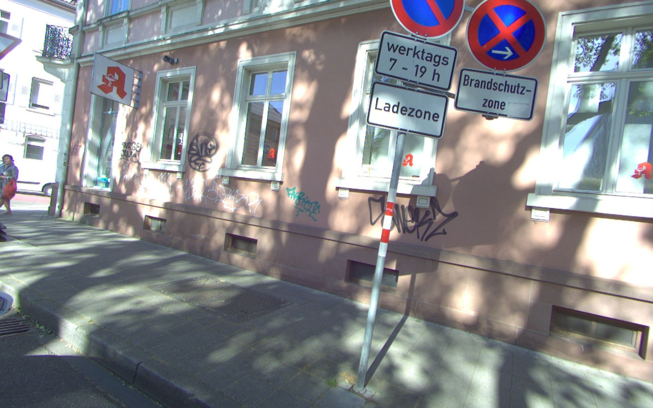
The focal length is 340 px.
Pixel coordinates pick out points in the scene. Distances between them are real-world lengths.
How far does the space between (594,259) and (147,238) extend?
7660 millimetres

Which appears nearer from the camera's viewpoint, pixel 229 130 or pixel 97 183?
pixel 229 130

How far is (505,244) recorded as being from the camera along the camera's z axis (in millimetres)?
3918

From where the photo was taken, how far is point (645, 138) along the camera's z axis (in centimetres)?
381

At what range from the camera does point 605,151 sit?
3.99 m

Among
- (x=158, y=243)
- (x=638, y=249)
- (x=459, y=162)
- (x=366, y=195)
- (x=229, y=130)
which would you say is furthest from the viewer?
(x=158, y=243)

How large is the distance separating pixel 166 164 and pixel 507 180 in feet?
21.9

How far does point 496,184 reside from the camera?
3998mm

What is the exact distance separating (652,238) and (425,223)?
219cm

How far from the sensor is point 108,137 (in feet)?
29.2

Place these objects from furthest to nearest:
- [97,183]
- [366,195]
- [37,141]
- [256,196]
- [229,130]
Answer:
[37,141]
[97,183]
[229,130]
[256,196]
[366,195]

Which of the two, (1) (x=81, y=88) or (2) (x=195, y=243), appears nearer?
(2) (x=195, y=243)

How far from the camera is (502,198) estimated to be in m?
3.96

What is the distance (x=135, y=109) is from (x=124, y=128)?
570 mm

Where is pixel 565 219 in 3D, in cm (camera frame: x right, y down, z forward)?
(256, 7, 362)

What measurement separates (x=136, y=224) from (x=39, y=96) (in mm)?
22350

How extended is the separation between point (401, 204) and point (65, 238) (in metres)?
6.81

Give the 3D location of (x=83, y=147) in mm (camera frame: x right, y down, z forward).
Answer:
(-6591, -1692, 9037)

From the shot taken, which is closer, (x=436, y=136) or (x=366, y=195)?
(x=436, y=136)

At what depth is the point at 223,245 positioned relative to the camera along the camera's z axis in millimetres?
6110

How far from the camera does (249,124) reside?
6492mm

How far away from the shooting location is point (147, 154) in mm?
7545

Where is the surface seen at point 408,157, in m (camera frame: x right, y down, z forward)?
(1.24, -0.81, 5.16)
